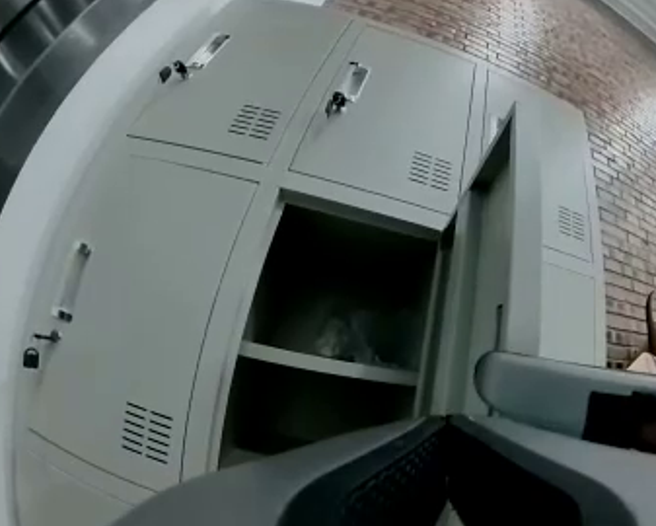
Q: i need the depth for pixel (306, 65)
Reply in plain English.
A: Estimated at 50.8 cm.
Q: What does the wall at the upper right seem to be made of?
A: Brick.
Q: Of the red brick wall at (651, 137) and pixel (544, 343), which one is farther from the camera? Reply in plain English.
A: Farther: the red brick wall at (651, 137)
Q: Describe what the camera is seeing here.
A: The view is tilted and shows a bank of pale grey lockers with vent slots, handles and keys or small locks. One compartment is open, showing a dark interior with a shelf and something clear and crumpled on it. Brickwork is visible at the upper right, and grey and black gripper parts fill the bottom of the view.
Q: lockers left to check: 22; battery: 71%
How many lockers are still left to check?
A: There are 22 lockers left to check.
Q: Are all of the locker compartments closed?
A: No, one is open.
